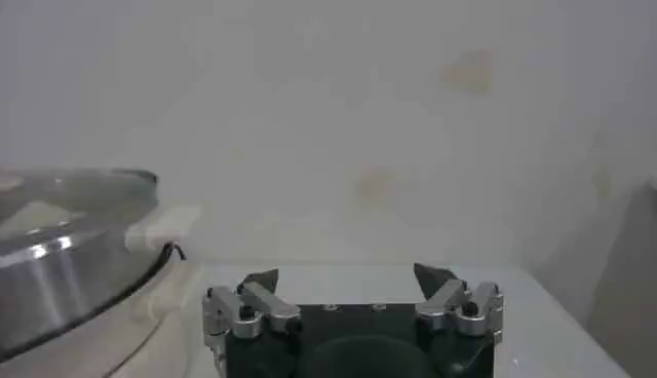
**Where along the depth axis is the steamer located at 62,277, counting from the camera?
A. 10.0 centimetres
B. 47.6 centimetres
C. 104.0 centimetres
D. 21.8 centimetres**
D

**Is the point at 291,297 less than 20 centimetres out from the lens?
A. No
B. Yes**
A

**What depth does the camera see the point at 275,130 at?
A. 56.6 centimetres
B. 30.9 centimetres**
A

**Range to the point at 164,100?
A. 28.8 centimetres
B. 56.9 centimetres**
B

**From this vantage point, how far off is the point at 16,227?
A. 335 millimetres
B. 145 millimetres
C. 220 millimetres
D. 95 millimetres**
A

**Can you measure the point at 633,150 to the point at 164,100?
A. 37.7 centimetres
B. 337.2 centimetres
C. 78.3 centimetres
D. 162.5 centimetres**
C

